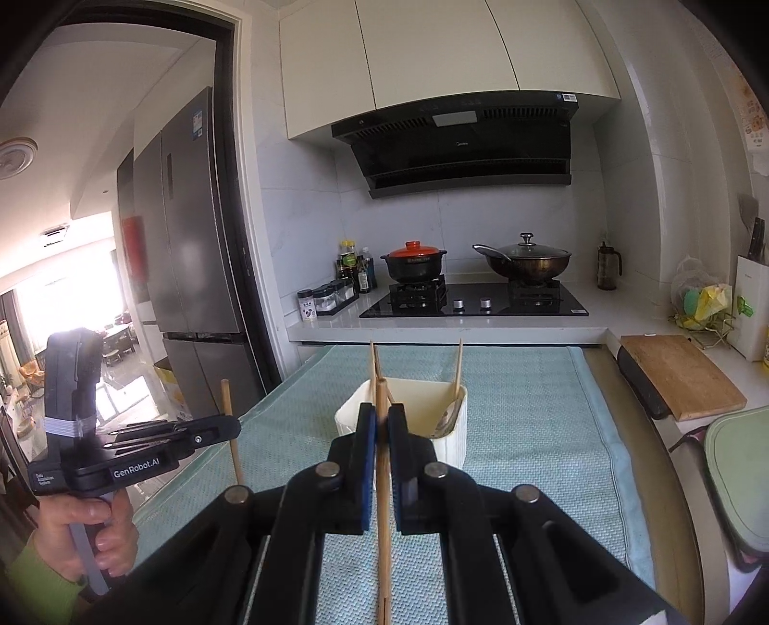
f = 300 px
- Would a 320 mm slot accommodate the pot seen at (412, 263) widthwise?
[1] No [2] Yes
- 2
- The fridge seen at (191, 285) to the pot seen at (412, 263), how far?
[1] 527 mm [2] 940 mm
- 2
